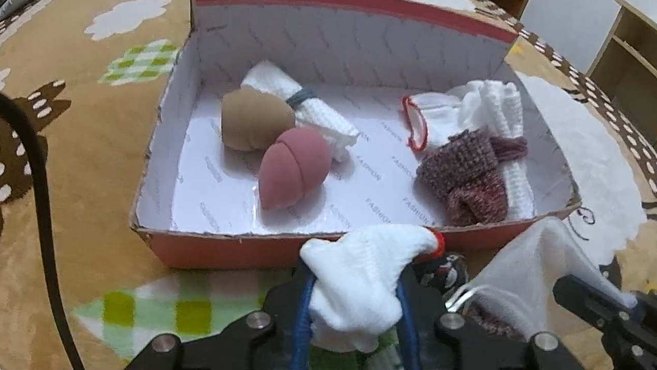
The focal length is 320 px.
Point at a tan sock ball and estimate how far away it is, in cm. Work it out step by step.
Position in the image: (256, 120)
Edges: (258, 90), (258, 151)
Size in pixels = 151 − 90 = 61 px
Actual size ≈ 3.8 cm
Distance = focal length × actual size ÷ size in pixels = 320 × 3.8 ÷ 61 = 19.9 cm
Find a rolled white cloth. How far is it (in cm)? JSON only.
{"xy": [307, 105], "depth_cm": 20.8}
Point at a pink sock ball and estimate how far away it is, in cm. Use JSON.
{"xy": [294, 175], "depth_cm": 16.9}
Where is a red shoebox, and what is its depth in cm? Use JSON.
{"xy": [241, 247], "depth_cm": 13.4}
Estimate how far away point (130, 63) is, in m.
0.279
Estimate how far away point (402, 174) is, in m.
0.223
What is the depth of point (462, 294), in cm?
13.5
